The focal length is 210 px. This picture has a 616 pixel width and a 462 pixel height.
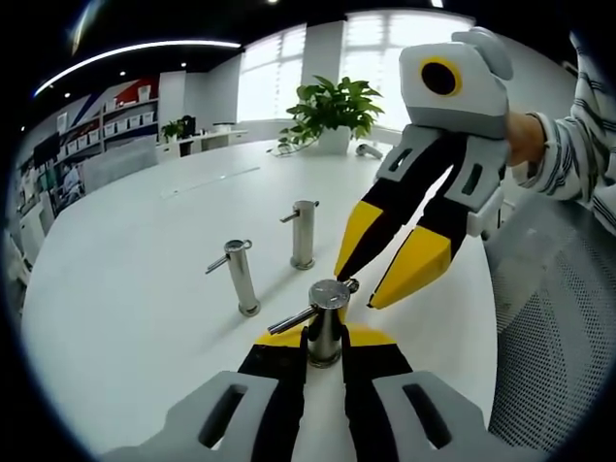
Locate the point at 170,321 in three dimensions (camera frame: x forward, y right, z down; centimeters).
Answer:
(13.3, -11.8, 7.5)

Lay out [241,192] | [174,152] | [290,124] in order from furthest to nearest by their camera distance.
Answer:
1. [290,124]
2. [174,152]
3. [241,192]

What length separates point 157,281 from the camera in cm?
16.9

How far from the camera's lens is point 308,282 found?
0.614 feet

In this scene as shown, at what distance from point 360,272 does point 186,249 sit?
20.4cm

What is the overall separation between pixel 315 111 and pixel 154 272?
778 millimetres

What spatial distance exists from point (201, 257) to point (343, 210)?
8.86 inches

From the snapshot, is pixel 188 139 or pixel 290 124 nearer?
pixel 188 139

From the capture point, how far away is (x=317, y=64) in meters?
2.196

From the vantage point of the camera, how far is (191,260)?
20.4 centimetres

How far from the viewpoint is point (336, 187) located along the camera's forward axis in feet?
1.413

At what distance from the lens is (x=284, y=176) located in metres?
0.493

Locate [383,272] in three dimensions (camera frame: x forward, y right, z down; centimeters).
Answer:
(20.3, 7.9, 4.3)

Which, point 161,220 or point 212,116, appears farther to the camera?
point 212,116

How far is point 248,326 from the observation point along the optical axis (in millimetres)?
142

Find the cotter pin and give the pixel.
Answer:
(292, 318)

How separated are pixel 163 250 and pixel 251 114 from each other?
12.906ft

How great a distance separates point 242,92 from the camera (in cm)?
326.4
